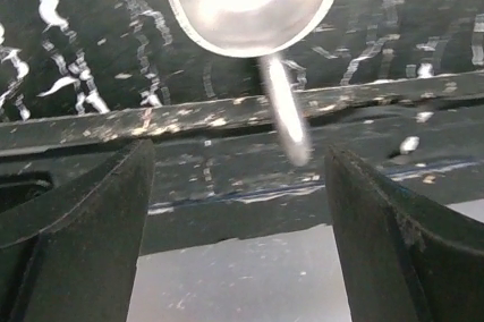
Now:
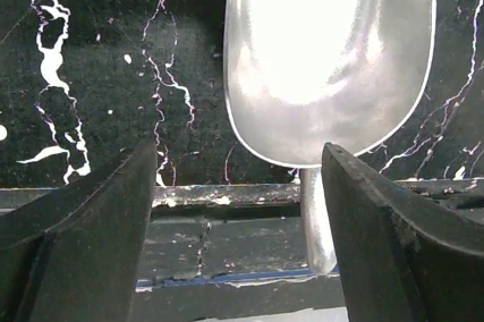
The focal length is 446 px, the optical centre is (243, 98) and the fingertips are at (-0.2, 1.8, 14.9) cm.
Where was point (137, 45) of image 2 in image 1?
out of view
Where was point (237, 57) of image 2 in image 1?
out of view
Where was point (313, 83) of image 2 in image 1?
out of view
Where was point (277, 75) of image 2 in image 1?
out of view
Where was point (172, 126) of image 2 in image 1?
[155, 49]
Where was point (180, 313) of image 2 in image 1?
[204, 234]
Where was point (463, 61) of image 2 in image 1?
out of view
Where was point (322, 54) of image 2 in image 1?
out of view
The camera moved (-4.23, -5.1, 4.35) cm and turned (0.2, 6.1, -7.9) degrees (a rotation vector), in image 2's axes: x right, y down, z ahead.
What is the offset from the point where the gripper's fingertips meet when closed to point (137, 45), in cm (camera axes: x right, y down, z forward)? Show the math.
In image 1: out of view, so can't triangulate
Depth by eye ≈ 18.6 cm
Right of the camera = (x - centre x) · depth / focal length = (137 - 243) · 18.6 / 446 = -4.4 cm
Down from the camera = (y - centre y) · depth / focal length = (45 - 98) · 18.6 / 446 = -2.2 cm
From the fingertips = (right, down, depth) - fingertips = (-4.4, -2.2, 18.6) - (-0.2, 1.8, 14.9) = (-4.2, -4.0, 3.7) cm
Between the fingers? no
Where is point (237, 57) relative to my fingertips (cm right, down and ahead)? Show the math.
In image 1: out of view, so can't triangulate
Depth by eye ≈ 17.6 cm
Right of the camera = (x - centre x) · depth / focal length = (237 - 243) · 17.6 / 446 = -0.2 cm
Down from the camera = (y - centre y) · depth / focal length = (57 - 98) · 17.6 / 446 = -1.6 cm
From the fingertips = (right, down, depth) - fingertips = (-0.2, -1.6, 17.6) - (-0.2, 1.8, 14.9) = (0.0, -3.4, 2.7) cm
Between the fingers? no
